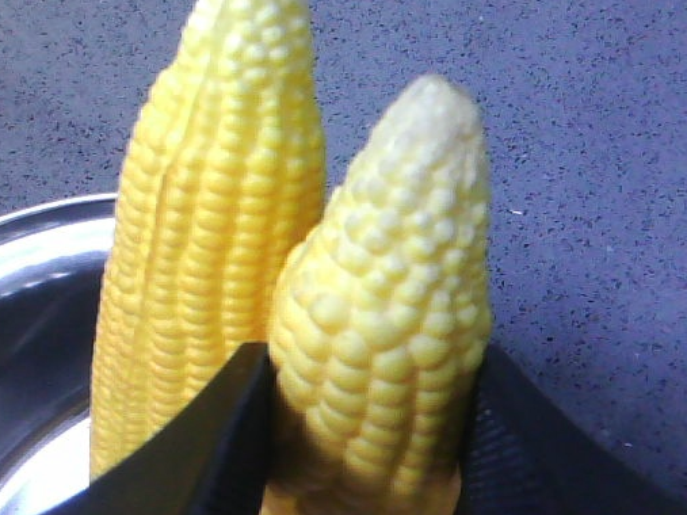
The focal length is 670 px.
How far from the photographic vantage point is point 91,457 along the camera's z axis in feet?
0.59

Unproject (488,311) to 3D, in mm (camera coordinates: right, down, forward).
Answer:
(24, 9, 112)

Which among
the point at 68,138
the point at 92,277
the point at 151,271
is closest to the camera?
the point at 151,271

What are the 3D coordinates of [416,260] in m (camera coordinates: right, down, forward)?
(0.011, 0.001, 0.101)

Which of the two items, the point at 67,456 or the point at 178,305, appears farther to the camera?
the point at 67,456

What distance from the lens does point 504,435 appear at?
3.61 inches

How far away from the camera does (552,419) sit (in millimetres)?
91

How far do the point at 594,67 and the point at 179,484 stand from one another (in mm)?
348

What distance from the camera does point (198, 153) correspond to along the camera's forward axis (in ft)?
0.41

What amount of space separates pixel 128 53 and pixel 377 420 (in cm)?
38.9

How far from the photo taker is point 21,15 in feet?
1.55

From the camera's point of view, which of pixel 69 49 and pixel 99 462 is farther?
pixel 69 49

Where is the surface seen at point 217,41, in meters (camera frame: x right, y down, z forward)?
(-0.022, -0.038, 0.118)

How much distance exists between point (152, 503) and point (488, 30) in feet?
1.21

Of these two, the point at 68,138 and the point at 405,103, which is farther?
the point at 68,138

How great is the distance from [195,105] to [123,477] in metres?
0.07

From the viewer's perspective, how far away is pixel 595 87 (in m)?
0.35

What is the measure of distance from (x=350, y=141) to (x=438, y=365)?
274 millimetres

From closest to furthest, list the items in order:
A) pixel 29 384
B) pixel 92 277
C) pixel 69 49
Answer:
pixel 92 277, pixel 29 384, pixel 69 49

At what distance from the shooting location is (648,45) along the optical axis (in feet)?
1.18

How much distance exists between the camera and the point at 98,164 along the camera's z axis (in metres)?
0.39

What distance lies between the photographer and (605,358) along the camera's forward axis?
286mm

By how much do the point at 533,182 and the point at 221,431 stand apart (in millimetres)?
275
